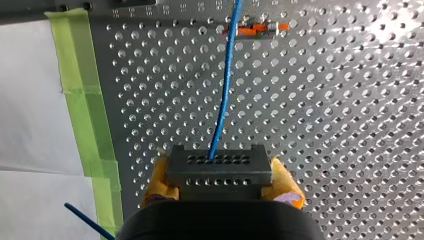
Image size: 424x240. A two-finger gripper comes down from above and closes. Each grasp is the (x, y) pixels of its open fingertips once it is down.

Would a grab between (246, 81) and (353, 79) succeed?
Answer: No

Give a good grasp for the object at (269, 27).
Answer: [[260, 50], [261, 5]]

